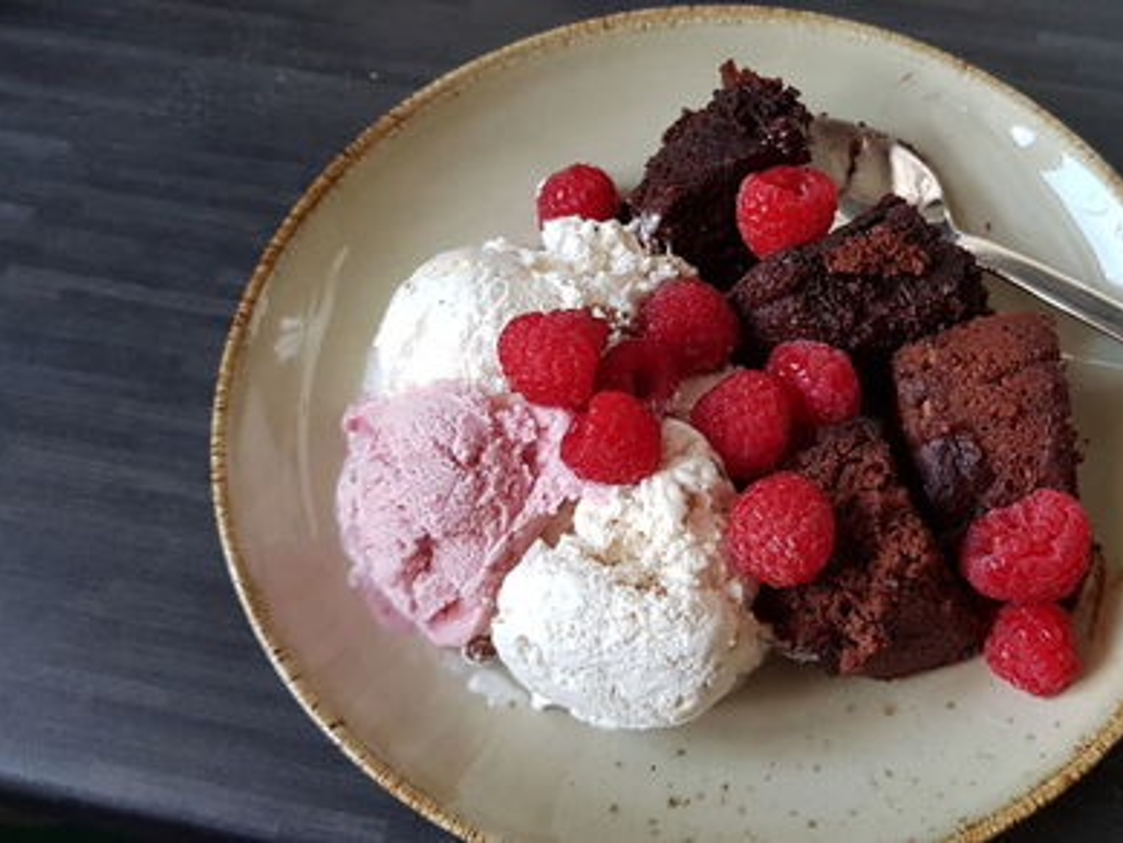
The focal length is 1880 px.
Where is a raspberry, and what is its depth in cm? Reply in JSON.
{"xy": [1029, 549], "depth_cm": 36.3}
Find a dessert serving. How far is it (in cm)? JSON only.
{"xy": [717, 437], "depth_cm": 37.8}
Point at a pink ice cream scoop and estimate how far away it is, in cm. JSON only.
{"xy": [446, 500], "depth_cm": 37.3}
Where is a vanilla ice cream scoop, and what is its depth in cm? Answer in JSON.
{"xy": [503, 293], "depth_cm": 39.0}
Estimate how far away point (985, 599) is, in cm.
37.6
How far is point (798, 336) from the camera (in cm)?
39.8
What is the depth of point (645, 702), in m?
0.358
